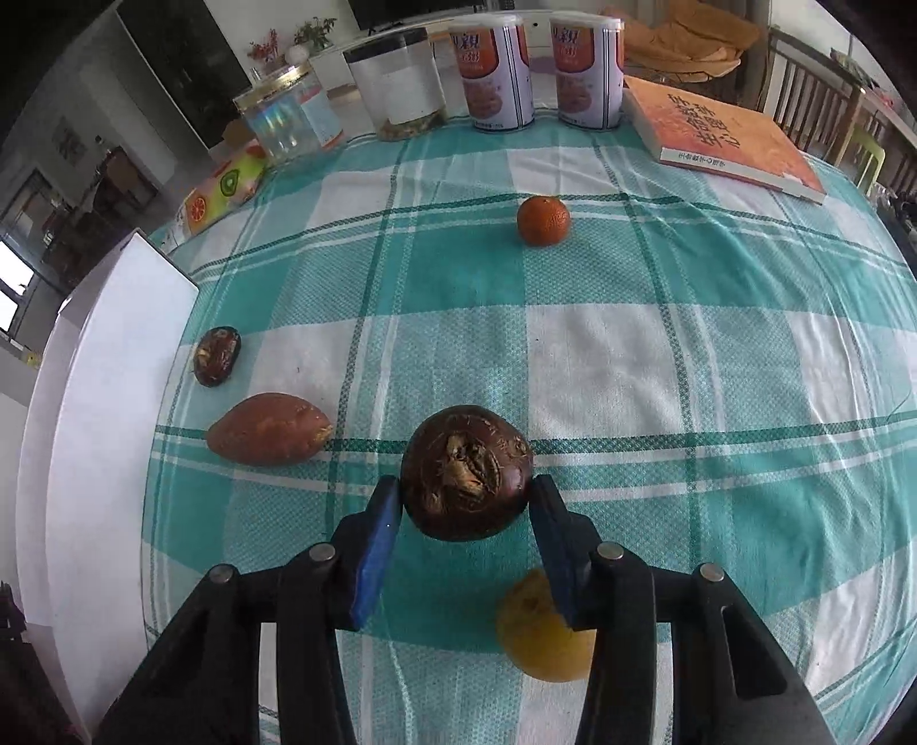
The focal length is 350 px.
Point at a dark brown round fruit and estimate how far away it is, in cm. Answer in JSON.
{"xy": [466, 472], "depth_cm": 10.8}
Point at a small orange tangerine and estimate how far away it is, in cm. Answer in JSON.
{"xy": [543, 220], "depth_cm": 18.2}
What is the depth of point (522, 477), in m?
0.114
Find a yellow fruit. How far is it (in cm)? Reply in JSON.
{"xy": [542, 630], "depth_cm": 9.2}
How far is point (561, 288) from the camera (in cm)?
18.5
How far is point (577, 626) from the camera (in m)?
0.064
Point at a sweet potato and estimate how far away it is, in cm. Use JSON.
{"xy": [269, 427], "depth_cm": 14.7}
